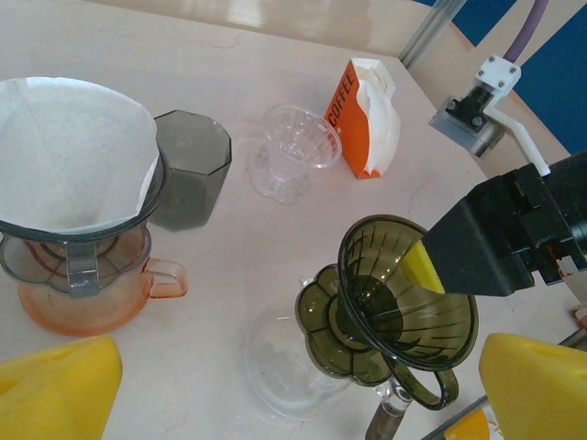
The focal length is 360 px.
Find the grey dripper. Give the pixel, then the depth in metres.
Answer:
[110,252], 0.254 metres

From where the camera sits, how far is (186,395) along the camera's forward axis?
1.011ft

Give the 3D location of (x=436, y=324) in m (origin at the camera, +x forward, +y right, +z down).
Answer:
(0.258, 0.102, 0.075)

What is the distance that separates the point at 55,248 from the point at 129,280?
80 millimetres

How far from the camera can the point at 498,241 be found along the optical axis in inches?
7.94

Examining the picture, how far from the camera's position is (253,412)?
1.058 feet

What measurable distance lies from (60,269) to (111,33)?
0.438 m

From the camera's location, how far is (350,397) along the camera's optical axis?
1.210ft

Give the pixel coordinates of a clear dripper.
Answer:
(293,152)

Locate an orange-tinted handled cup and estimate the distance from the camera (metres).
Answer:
(118,303), 0.310 metres

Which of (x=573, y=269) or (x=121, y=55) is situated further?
(x=121, y=55)

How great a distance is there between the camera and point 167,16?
622 millimetres

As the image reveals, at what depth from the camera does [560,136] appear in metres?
0.696

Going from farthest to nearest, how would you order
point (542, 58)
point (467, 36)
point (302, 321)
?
1. point (467, 36)
2. point (542, 58)
3. point (302, 321)

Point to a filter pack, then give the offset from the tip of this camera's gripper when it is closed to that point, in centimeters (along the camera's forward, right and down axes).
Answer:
(361, 118), offset (42.7, 9.7, -18.1)

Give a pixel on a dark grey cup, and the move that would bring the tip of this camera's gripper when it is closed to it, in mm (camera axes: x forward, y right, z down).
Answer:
[187, 170], offset (229, -97, -79)

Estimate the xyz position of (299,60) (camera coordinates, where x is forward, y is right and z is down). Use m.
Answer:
(0.702, 0.011, -0.312)

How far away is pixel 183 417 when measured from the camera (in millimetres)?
299

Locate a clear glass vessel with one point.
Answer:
[275,361]

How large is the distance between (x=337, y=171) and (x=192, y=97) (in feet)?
0.786

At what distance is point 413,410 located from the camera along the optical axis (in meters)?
0.390

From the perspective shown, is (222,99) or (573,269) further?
(222,99)

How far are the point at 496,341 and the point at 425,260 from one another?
0.143m
